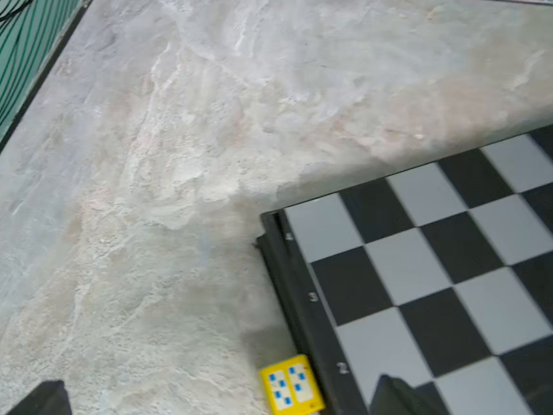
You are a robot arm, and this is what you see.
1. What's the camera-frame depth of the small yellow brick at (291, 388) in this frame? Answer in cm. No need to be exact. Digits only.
19
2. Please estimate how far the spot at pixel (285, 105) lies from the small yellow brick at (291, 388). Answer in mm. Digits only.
247
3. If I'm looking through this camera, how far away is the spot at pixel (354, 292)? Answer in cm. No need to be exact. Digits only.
21
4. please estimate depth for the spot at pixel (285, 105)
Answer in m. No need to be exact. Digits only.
0.34
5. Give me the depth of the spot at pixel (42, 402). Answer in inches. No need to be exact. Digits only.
3
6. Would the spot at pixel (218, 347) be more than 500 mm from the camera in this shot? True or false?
false
